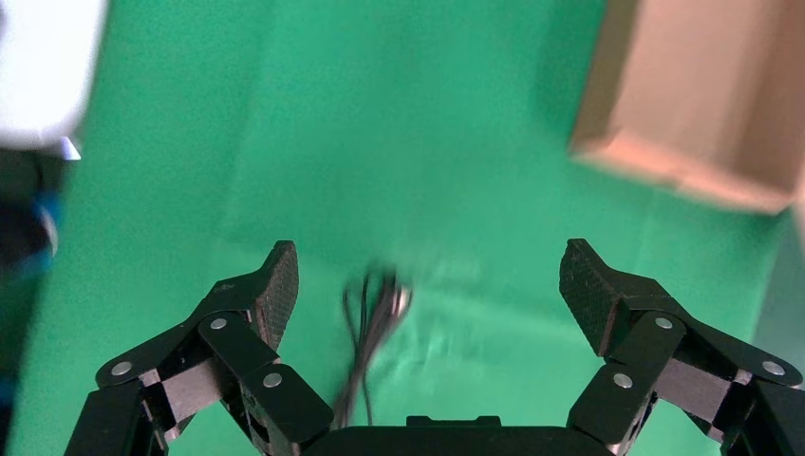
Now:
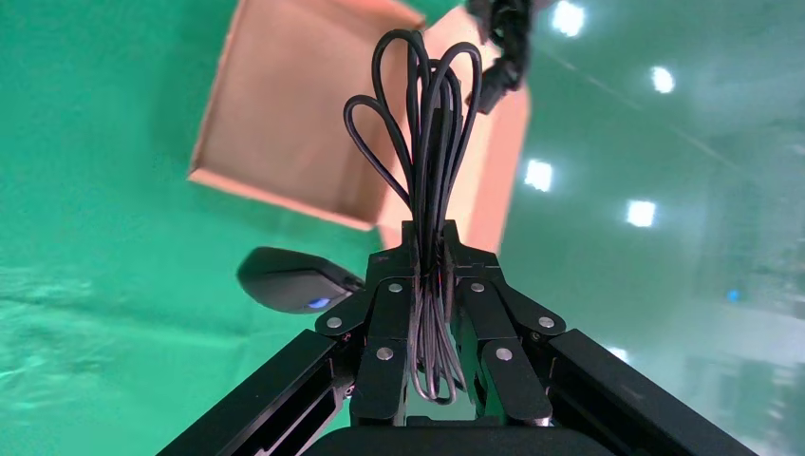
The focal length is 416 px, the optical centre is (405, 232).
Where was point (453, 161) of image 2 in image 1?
moved
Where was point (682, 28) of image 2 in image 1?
out of view
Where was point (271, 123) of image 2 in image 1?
[646, 89]
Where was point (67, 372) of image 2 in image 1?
[460, 361]
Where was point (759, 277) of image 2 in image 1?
out of view
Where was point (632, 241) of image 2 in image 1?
out of view
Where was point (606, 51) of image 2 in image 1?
out of view
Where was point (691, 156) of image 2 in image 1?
out of view
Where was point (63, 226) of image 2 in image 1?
[460, 210]
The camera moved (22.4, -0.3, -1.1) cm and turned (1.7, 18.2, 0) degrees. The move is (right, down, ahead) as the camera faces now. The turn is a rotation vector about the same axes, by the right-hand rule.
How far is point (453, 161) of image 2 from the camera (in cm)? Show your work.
Same point in image 1: it moved, so can't triangulate
Estimated depth ~ 14.2 cm
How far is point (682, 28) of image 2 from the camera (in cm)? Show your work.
Same point in image 1: out of view, so can't triangulate
Estimated depth ~ 84.6 cm
